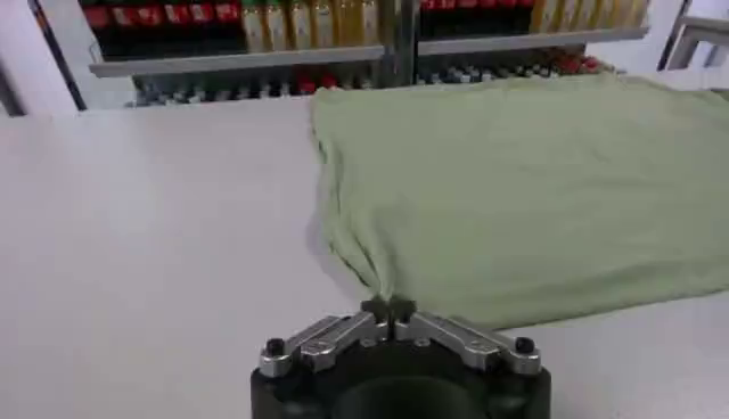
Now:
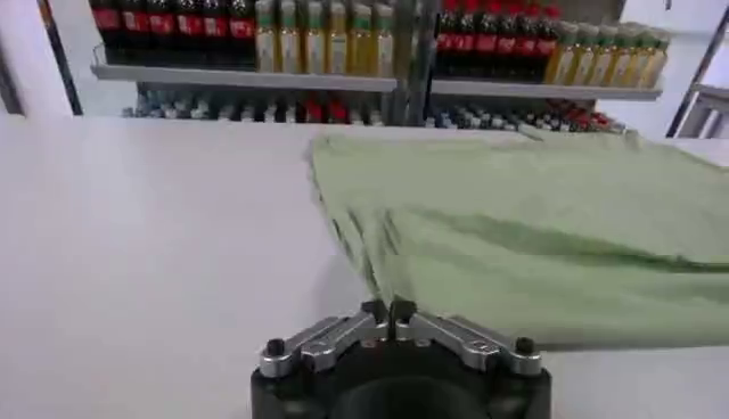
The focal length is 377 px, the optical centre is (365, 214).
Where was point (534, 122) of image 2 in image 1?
[524, 73]
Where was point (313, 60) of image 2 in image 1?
[301, 36]
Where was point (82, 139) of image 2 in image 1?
[106, 130]
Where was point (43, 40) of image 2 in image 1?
[41, 45]
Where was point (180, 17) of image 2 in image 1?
[167, 7]
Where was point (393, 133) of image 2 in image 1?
[380, 96]
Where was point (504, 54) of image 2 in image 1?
[486, 7]
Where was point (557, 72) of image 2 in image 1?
[542, 20]
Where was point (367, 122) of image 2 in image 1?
[359, 88]
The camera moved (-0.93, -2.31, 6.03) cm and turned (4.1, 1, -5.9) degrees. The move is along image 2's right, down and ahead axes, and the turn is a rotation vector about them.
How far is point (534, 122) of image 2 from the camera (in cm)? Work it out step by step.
Match in image 1: (524, 73)
Lens distortion: small
Corrected for the turn = (524, 73) rotated by (-4.1, -1, 5.9) degrees = (525, 120)
Parallax in x = 525 - 534 = -9 px, too small to triangulate
Estimated depth ≈ 143.6 cm
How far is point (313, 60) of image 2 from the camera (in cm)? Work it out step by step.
Match in image 1: (301, 36)
Lens distortion: small
Corrected for the turn = (301, 36) rotated by (-4.1, -1, 5.9) degrees = (313, 62)
Parallax in y = 62 - 60 = 2 px, too small to triangulate
Estimated depth ≈ 116.2 cm
